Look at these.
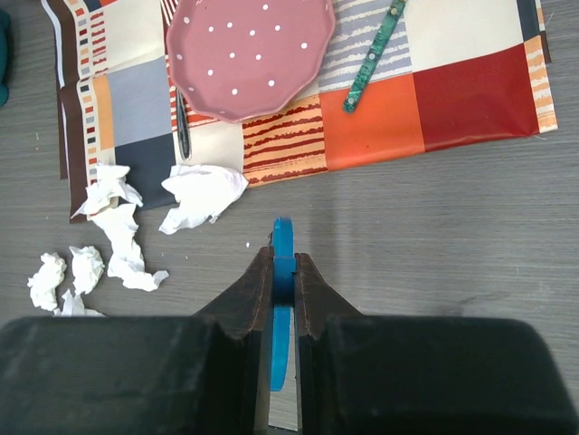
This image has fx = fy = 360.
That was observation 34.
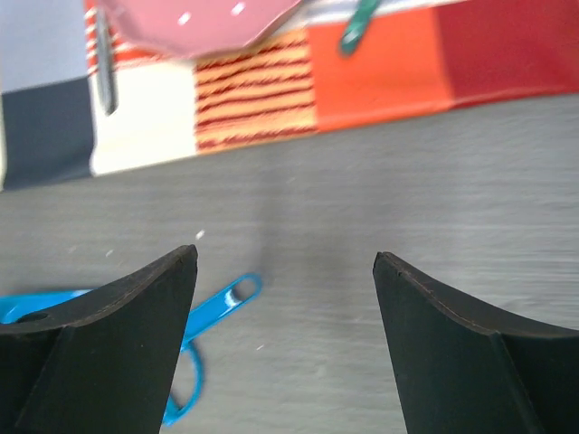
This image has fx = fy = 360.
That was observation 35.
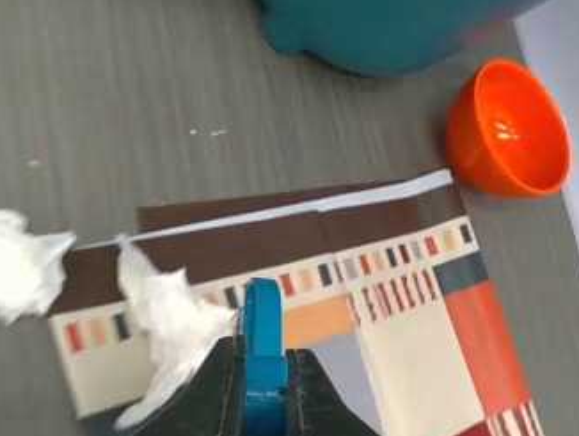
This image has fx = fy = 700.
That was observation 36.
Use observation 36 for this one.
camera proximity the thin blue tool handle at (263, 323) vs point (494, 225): The thin blue tool handle at (263, 323).
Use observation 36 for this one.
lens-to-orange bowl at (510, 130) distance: 573 millimetres.
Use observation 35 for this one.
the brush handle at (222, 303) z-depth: 266 millimetres.
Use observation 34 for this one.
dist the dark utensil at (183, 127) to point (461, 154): 301 millimetres.
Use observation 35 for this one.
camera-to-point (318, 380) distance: 256 millimetres.
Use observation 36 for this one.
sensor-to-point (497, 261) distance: 557 millimetres.
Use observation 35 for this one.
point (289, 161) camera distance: 264 millimetres.
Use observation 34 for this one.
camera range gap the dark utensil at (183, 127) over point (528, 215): 114 millimetres.
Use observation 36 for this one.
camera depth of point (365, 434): 92 millimetres.
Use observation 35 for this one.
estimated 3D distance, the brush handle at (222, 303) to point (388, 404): 139 millimetres.
